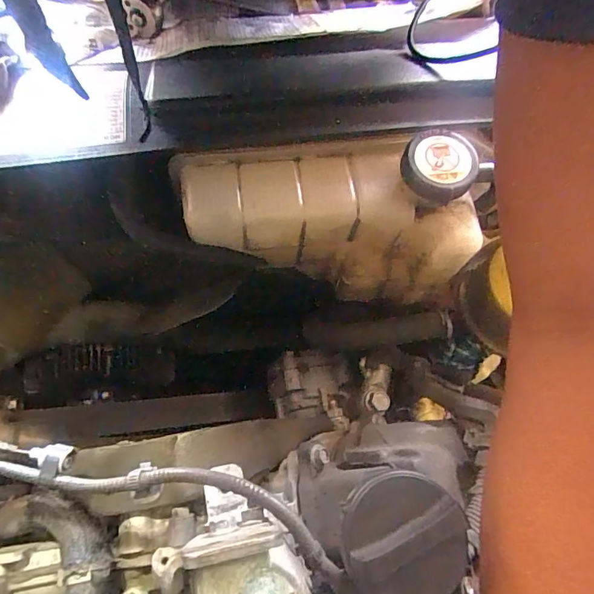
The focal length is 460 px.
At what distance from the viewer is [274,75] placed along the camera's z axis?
37.4cm

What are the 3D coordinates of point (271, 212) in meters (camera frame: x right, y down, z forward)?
(-0.017, -0.057, 0.309)

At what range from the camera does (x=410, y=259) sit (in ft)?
1.187

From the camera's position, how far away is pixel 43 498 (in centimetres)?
30.8

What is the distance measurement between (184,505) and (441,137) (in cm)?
29.7

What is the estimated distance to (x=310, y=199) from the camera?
31.3 centimetres

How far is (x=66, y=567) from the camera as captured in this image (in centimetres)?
28.4

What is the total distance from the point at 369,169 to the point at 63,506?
0.309 metres

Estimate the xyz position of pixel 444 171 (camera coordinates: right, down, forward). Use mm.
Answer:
(95, -81, 294)

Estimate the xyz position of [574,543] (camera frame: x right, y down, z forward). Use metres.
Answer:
(0.108, 0.096, 0.178)

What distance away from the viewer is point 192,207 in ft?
1.012

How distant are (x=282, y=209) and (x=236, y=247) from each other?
49mm

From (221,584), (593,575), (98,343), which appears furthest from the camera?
(98,343)

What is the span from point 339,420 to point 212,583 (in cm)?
21.4

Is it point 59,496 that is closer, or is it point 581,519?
point 581,519

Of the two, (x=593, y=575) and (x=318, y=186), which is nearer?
(x=593, y=575)

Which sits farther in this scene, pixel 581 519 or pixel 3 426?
pixel 3 426

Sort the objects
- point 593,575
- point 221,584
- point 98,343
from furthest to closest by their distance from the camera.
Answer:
point 98,343 → point 221,584 → point 593,575

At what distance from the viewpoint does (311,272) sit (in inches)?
15.88

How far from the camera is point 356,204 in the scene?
1.040 ft

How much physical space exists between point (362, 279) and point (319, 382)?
117 millimetres

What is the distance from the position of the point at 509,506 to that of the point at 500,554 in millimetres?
23

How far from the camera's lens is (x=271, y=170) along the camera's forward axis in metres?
0.319
